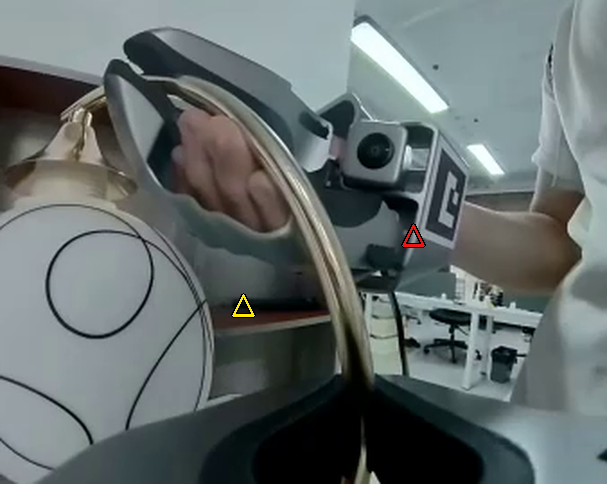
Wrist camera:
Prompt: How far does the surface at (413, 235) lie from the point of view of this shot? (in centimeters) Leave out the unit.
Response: 12.2

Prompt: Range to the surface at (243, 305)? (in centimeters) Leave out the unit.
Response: 45.7

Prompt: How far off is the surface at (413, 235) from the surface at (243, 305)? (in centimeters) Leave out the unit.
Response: 38.6

